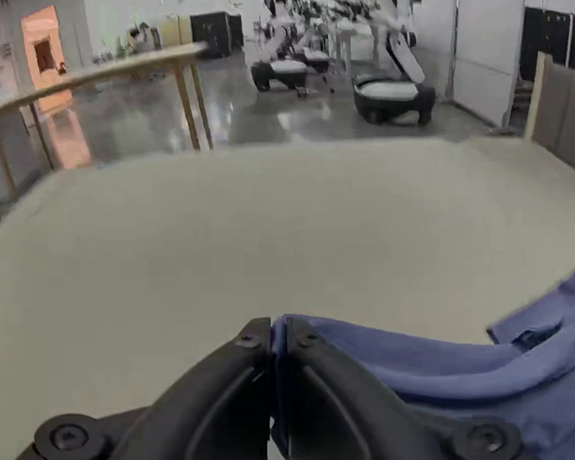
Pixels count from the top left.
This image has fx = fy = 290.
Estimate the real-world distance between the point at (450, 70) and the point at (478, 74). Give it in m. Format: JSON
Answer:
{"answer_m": 0.491}
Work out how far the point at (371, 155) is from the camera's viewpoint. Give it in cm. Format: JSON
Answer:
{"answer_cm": 82.5}
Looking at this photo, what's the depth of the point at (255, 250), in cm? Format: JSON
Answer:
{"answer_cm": 53.0}
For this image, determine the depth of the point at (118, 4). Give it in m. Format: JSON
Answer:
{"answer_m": 4.853}
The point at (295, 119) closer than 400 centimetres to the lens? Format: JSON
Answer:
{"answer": true}
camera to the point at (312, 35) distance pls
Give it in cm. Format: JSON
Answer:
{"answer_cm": 404.6}
